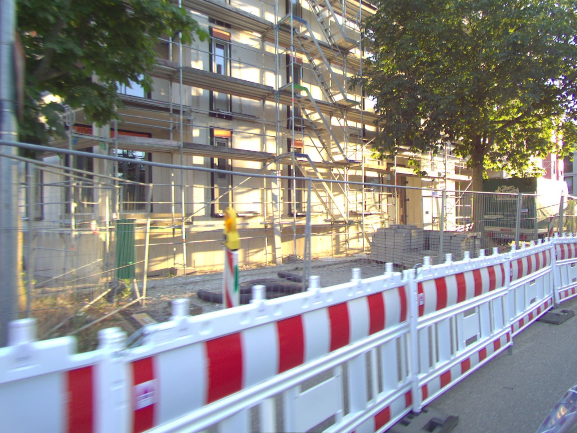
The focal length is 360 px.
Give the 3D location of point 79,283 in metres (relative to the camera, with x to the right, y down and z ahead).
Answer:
(-5.24, 1.61, 9.04)

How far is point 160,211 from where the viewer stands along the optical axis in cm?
1219

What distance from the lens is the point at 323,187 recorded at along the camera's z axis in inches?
486

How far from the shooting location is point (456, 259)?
8.96 meters

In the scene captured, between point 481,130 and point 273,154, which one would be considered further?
point 481,130

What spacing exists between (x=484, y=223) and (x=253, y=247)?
7992mm

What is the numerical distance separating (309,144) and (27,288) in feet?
31.5

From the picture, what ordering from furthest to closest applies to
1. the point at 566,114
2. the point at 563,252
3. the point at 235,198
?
the point at 566,114 → the point at 235,198 → the point at 563,252

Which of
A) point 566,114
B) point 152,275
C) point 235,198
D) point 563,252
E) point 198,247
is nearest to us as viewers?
point 563,252

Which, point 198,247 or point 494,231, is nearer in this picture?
point 198,247

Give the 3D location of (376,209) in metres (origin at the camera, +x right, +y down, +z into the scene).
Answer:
(3.93, -0.32, 15.97)

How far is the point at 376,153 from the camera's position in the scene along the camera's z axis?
12.9m

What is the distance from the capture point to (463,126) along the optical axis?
12.7m

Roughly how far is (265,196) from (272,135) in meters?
2.10

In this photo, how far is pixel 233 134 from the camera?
11654mm

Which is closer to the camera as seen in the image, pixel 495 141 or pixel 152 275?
pixel 152 275

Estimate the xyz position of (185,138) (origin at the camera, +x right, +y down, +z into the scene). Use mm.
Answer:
(-3237, -2371, 11296)

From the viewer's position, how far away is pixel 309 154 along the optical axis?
11021 mm

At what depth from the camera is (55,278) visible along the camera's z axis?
9.75 metres

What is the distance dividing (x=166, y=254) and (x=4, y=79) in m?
7.39

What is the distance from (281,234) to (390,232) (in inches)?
128

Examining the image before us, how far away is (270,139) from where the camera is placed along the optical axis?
1254 cm

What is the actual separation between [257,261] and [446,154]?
1317 centimetres
